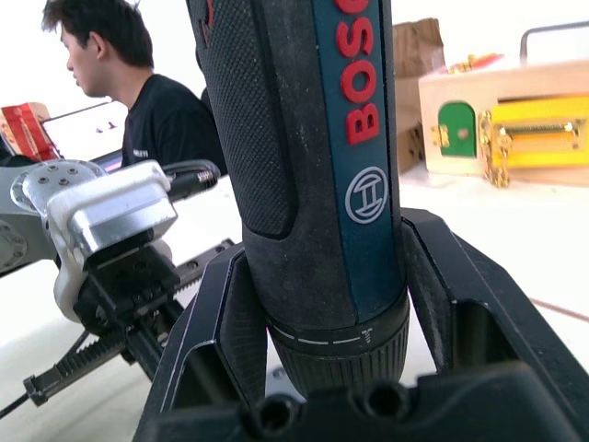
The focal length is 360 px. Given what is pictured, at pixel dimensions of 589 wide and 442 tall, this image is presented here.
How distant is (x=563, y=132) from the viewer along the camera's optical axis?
1.327 feet

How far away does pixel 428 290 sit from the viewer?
68 mm

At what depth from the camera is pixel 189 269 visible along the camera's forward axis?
198mm

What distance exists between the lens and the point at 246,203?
7.2cm

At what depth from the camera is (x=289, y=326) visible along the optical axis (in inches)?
3.18

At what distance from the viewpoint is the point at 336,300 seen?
7.4 centimetres

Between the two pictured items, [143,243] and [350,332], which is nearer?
[350,332]

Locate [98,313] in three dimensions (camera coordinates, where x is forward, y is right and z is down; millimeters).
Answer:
(167, -92, 45)

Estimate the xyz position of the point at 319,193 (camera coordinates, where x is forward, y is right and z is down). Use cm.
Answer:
(6.5, 0.4, -0.4)

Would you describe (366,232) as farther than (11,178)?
No

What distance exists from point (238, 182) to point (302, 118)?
1.9 centimetres

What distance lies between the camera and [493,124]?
0.446 metres

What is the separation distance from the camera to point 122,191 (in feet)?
0.506

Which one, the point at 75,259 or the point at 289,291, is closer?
the point at 289,291

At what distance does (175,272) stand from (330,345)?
12.6cm

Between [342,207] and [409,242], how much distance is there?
0.83 inches

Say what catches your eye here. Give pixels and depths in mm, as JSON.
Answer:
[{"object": "person", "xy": [137, 102], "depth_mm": 929}]

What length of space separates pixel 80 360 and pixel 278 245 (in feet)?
0.481
